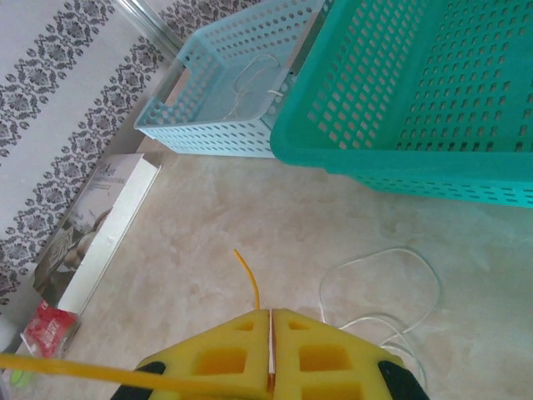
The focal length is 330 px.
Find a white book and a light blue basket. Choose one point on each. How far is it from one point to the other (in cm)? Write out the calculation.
White book: pixel (72, 264), depth ≈ 50.3 cm
Light blue basket: pixel (241, 46), depth ≈ 53.4 cm
Difference in the image plane ≈ 43.7 cm
Depth difference = 53.4 − 50.3 = 3.1 cm
Total distance = √(difference in the image plane² + depth difference²) = √(43.7² + 3.1²) = 43.8 cm
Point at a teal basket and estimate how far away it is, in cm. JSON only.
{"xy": [410, 102], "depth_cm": 31.5}
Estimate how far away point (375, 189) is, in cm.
28.5
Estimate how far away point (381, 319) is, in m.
0.24
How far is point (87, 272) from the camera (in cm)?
49.4
